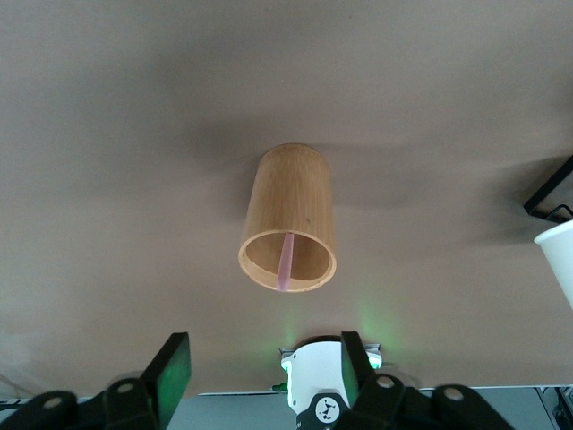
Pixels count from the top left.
end effector tip to the tan wooden cylinder @ column 291, row 197 distance (inches): 5.9
